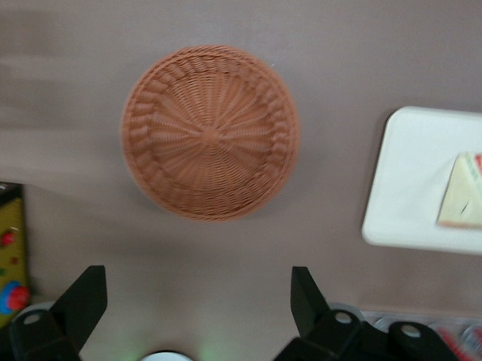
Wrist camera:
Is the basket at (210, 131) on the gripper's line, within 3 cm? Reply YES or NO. NO
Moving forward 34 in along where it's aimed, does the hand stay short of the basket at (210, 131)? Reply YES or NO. NO
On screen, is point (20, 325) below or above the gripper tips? below
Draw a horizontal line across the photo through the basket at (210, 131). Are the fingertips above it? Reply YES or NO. NO
